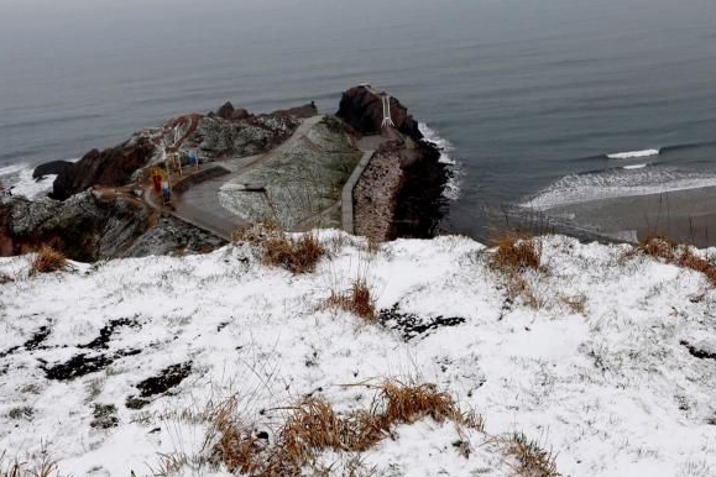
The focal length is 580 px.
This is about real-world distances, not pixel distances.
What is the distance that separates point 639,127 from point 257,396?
3536 cm

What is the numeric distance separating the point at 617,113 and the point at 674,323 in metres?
36.4

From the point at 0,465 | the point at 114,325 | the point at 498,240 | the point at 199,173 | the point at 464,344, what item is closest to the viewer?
the point at 0,465

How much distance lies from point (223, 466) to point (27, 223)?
24.7 m

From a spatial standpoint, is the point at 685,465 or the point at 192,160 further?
the point at 192,160

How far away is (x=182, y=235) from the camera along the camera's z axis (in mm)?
23640

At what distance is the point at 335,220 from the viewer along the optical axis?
25.8 meters

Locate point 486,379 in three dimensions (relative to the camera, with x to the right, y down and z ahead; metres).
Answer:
(1.05, 1.15, 4.54)

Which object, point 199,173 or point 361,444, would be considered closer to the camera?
point 361,444

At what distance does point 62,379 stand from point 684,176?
27579mm

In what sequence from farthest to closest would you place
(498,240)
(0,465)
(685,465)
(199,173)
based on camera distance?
(199,173) → (498,240) → (0,465) → (685,465)

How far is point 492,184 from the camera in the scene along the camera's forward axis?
29826 mm

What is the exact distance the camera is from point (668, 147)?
29.7m

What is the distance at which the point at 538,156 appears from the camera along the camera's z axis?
3233cm

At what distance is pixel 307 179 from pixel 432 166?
7461 mm

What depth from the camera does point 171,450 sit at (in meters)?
3.82

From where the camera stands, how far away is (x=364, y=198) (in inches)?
1130

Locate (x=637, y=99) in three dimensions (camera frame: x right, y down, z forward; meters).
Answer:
(20.25, -10.12, 39.83)

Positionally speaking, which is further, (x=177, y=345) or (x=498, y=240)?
(x=498, y=240)

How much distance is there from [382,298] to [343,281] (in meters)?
0.61

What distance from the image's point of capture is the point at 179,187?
28018 mm

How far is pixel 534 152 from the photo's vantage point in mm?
33035

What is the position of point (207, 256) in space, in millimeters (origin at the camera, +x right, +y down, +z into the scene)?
(-2016, 260, 8356)
